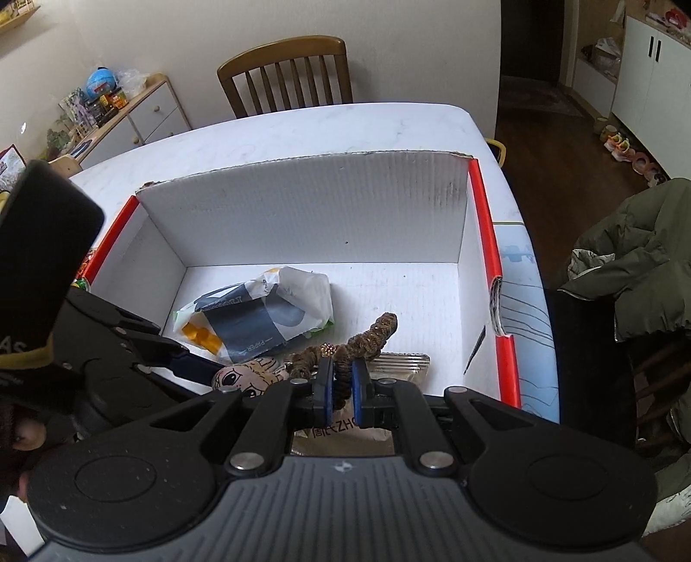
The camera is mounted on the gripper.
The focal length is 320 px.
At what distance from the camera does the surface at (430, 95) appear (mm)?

1035 millimetres.

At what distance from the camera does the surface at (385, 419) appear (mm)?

90 millimetres.

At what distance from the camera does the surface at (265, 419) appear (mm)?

73 millimetres.

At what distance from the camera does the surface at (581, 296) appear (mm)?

518 millimetres.

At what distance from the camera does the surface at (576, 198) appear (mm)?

1248 millimetres.

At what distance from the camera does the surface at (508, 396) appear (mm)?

106 millimetres.

